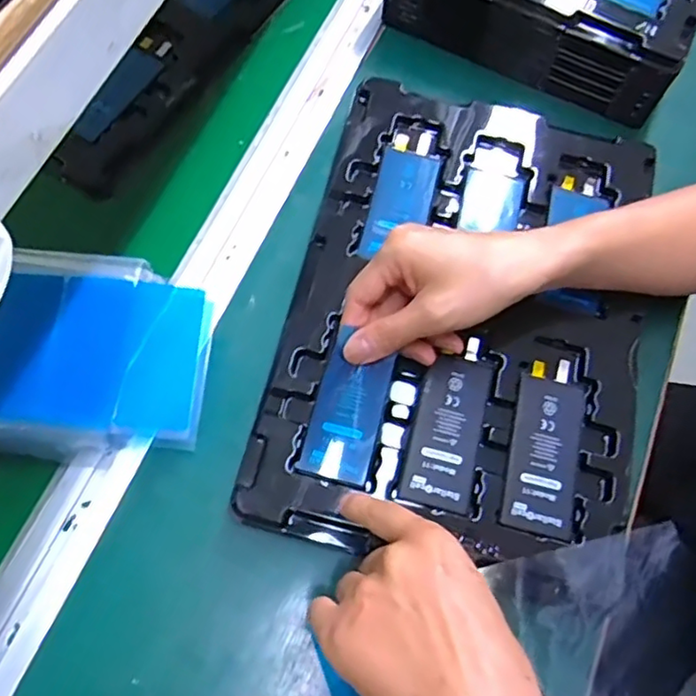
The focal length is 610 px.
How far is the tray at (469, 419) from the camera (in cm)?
40.9
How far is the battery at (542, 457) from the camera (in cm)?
38.3
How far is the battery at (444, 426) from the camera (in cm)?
38.0
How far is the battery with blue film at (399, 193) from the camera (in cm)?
44.1
